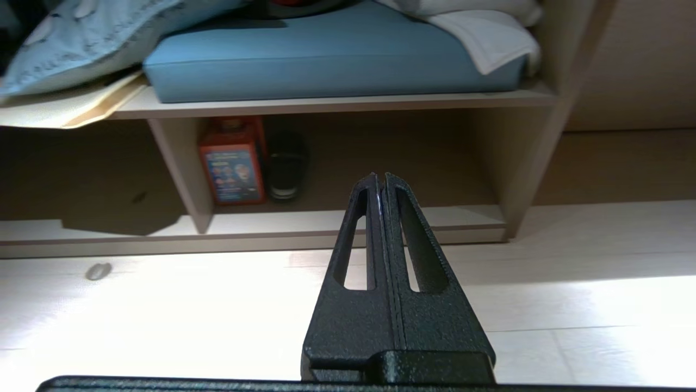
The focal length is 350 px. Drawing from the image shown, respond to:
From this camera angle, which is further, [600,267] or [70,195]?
[70,195]

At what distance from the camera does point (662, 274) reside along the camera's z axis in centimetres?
87.4

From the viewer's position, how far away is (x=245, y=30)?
0.704 meters

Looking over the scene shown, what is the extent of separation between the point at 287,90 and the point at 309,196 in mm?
384

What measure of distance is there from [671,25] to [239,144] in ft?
4.377

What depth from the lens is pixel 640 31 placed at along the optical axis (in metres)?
1.090

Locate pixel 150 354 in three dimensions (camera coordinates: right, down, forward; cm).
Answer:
(-42.7, 33.8, 76.0)

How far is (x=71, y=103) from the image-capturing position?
67.9 cm

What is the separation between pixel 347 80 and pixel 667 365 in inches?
34.11

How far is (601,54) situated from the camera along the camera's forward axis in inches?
44.17

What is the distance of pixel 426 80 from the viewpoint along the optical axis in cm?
67.9

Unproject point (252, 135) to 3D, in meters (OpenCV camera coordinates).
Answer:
(-0.246, -0.160, 0.903)

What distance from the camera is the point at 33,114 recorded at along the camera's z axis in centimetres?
66.3

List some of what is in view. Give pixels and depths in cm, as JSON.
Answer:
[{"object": "pale floor", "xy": [163, 305], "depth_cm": 84.8}]

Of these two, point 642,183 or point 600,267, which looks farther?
point 642,183

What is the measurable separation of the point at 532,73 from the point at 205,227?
2.758ft

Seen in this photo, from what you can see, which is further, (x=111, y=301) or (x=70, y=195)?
(x=70, y=195)

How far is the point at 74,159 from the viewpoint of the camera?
1.172 meters
